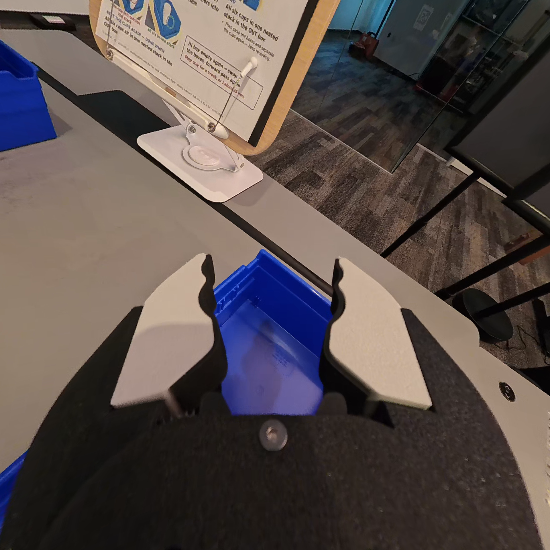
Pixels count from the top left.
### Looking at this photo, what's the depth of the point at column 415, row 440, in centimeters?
5.2

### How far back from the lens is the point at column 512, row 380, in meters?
0.470

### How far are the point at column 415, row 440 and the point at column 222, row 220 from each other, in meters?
0.411

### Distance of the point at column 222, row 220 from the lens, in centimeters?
41.8

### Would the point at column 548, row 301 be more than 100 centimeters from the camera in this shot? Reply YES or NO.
YES.

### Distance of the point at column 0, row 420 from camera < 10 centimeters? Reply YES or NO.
NO.

